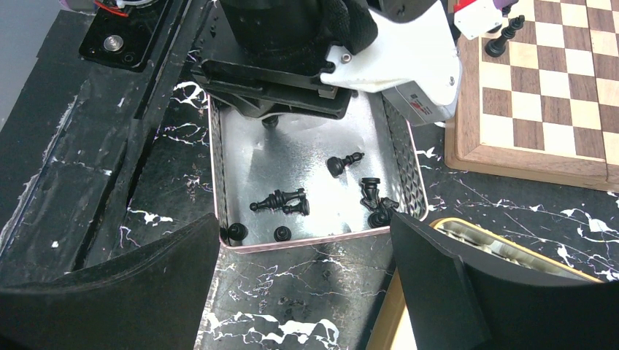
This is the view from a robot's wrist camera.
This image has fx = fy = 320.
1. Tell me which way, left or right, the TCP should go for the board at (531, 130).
right
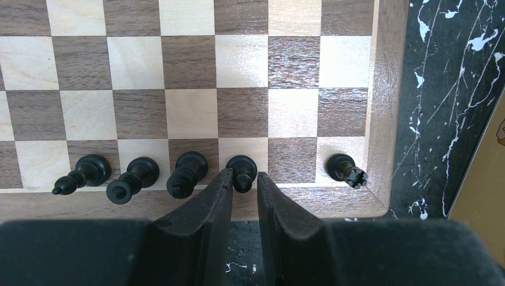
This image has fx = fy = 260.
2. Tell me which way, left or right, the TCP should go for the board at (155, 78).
left
